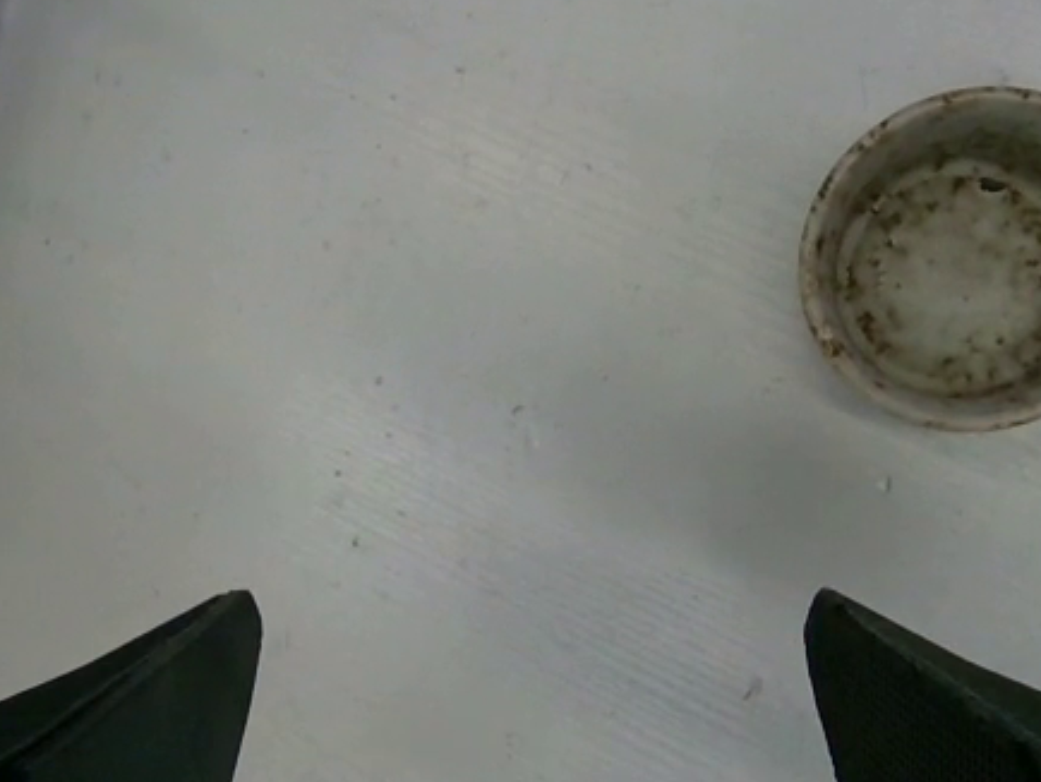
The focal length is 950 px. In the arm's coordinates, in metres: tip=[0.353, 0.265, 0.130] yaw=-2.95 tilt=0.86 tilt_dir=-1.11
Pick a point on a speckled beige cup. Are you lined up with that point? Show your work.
Speckled beige cup: at (984, 253)
Spot straight below the gripper: (657, 517)
Offset right in the picture ~ 0.080 m
Offset up in the picture ~ 0.067 m
Picture right, in the arm's axes = (cos(yaw), sin(yaw)) = (cos(-2.95), sin(-2.95)) = (-0.982, -0.190)
Picture up, in the arm's axes = (-sin(yaw), cos(yaw)) = (0.190, -0.982)
Move = offset right * picture right + offset up * picture up = 0.080 * (-0.982, -0.190) + 0.067 * (0.190, -0.982) = (-0.066, -0.081) m
Goal = tip + move = (0.353, 0.265) + (-0.066, -0.081) = (0.287, 0.184) m
Distance to move = sqrt((-0.066)**2 + (-0.081)**2) = 0.104 m
Lined up (within 0.02 m)? 0.104 >= 0.02, so no
